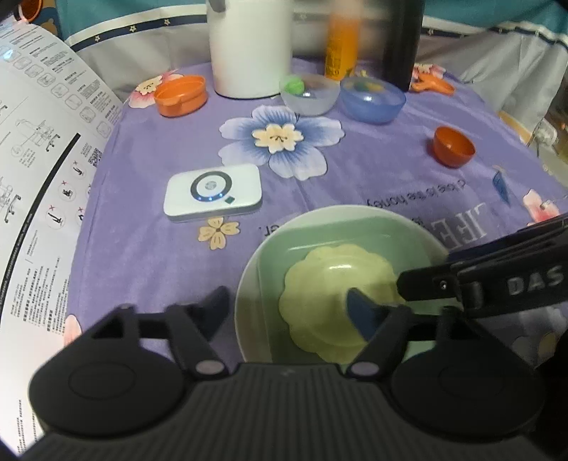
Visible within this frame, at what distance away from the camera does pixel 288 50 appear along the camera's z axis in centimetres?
37.7

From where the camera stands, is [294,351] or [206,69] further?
[206,69]

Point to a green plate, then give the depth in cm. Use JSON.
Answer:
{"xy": [355, 232], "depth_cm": 23.1}

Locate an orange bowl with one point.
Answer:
(454, 147)

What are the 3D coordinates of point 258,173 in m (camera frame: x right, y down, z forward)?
(-0.029, -0.056, 0.274)

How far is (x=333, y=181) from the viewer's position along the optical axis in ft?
0.946

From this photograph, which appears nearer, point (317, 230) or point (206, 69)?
point (317, 230)

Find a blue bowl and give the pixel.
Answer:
(372, 99)

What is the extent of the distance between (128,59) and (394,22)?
22.00 inches

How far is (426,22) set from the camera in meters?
0.370

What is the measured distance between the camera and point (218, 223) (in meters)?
0.252

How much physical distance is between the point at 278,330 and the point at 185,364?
5.01 inches

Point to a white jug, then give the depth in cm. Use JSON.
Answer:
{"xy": [251, 46], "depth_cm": 33.5}

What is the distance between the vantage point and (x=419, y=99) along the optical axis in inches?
16.90

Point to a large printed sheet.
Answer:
(36, 178)

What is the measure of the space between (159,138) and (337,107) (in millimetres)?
283

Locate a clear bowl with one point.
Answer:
[309,94]

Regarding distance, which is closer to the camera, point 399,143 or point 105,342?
point 105,342

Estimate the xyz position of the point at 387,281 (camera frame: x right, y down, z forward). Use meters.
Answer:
(0.083, 0.044, 0.199)

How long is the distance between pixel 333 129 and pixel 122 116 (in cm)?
37.2

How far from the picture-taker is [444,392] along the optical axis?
0.144ft

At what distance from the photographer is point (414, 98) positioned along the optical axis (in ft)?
1.409

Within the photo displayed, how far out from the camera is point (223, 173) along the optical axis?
0.891ft
